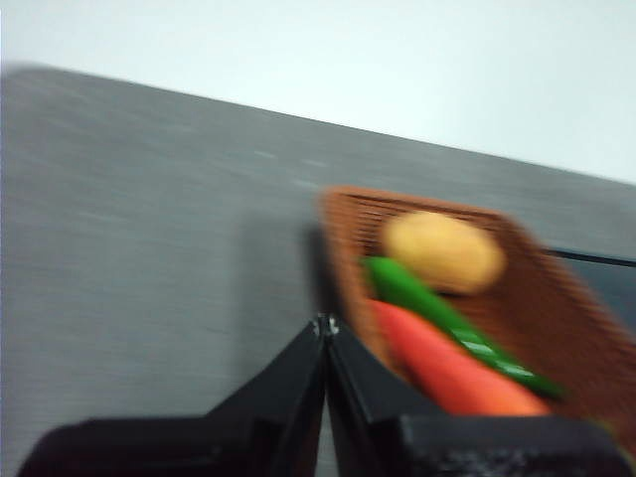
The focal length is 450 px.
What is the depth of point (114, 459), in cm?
5.1
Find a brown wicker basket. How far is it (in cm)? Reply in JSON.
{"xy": [556, 299], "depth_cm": 34.3}
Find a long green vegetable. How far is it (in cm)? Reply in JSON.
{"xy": [437, 313], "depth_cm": 31.1}
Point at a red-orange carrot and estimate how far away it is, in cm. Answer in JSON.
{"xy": [452, 369], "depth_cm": 26.1}
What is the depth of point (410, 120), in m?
0.773
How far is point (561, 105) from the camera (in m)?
0.800
